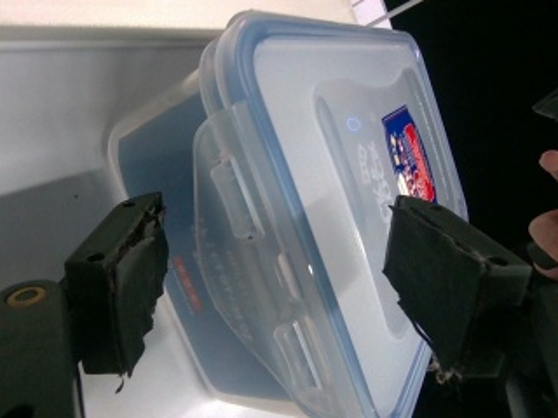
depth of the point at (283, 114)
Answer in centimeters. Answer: 9.5
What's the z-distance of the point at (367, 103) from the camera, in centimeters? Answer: 13.7
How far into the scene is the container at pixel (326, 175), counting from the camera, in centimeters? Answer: 10.7
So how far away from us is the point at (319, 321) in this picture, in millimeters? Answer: 95
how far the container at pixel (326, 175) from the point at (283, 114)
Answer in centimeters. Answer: 2.3
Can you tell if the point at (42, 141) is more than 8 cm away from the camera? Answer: yes
